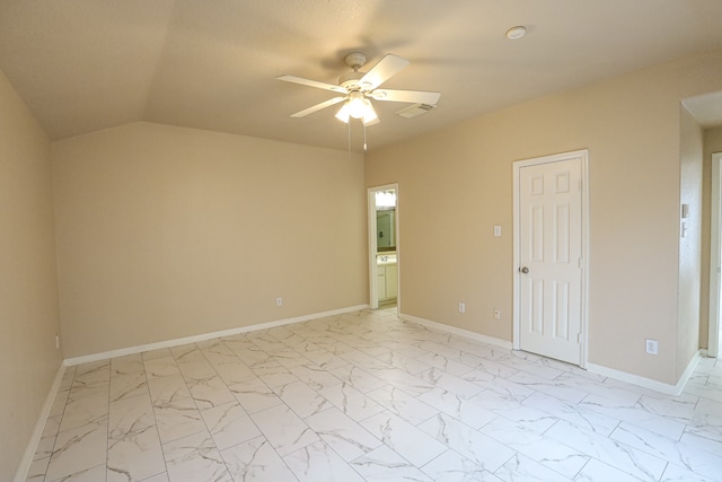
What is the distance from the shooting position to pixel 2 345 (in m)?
1.85

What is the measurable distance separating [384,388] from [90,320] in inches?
129

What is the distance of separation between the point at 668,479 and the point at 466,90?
10.2 feet

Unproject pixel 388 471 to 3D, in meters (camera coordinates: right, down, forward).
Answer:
(0.16, 1.35, 1.94)

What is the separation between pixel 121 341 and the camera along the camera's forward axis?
3.80 meters

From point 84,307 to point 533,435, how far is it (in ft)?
14.6

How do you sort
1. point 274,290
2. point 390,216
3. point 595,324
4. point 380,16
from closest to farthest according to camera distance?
point 380,16
point 595,324
point 274,290
point 390,216

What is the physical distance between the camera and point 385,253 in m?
6.38

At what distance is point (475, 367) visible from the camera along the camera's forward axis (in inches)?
132

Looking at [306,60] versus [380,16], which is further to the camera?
[306,60]

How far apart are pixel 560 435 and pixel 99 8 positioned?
12.1 ft

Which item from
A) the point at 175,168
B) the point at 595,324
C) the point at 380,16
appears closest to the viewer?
the point at 380,16

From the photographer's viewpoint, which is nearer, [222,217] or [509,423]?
[509,423]

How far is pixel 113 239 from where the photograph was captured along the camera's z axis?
374 centimetres

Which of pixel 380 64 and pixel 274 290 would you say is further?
pixel 274 290

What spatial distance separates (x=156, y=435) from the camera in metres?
2.33

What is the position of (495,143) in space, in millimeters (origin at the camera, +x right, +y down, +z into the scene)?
(1565, -1126, 3832)

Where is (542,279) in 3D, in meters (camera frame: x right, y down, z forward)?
(1.94, 0.41, 3.54)

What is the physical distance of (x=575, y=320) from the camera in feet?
10.7

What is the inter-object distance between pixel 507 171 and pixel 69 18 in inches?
149

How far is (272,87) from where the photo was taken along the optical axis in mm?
2885

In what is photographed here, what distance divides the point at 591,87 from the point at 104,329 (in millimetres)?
5601

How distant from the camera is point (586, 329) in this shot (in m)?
3.19
